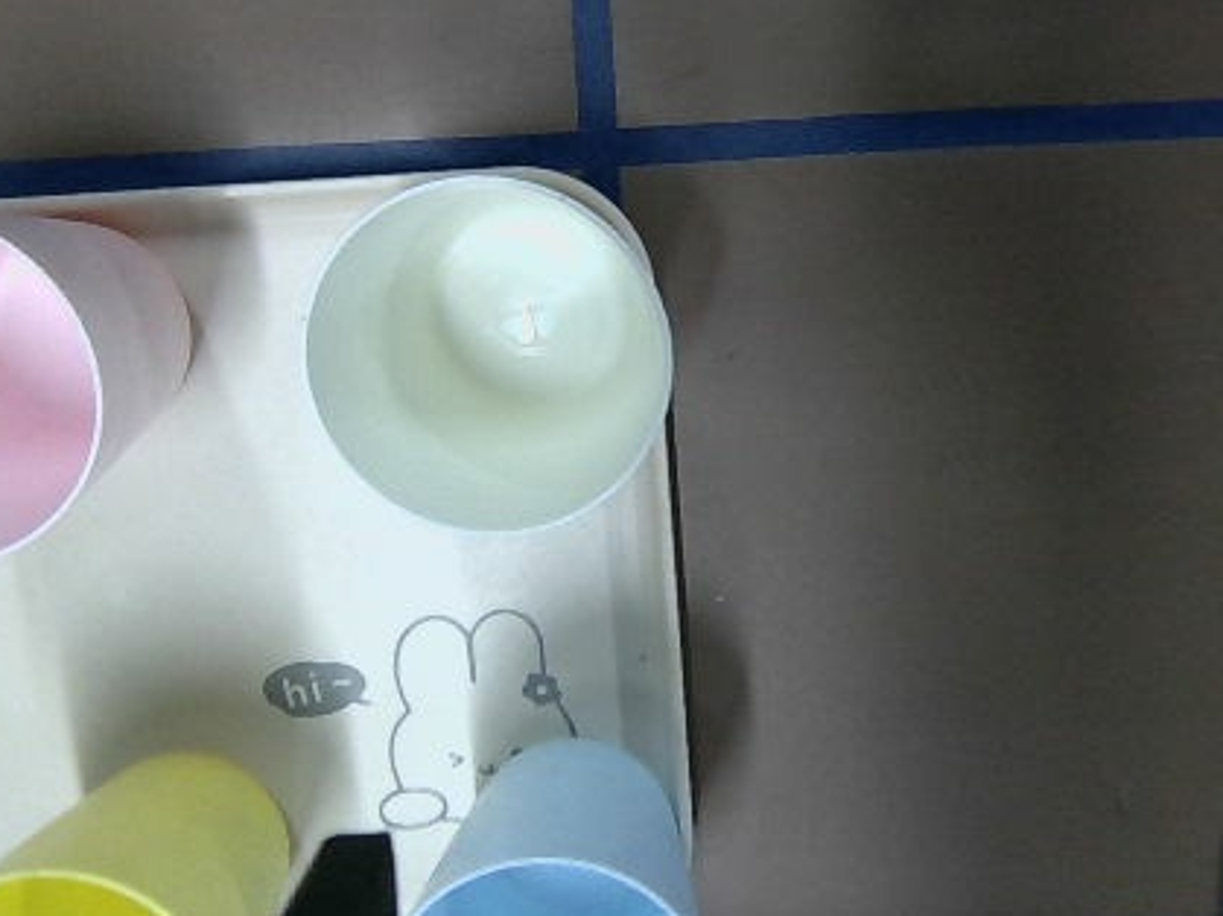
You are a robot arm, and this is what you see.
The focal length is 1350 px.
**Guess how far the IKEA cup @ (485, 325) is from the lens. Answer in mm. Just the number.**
364

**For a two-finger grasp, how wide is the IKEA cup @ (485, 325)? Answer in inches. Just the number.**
3.4

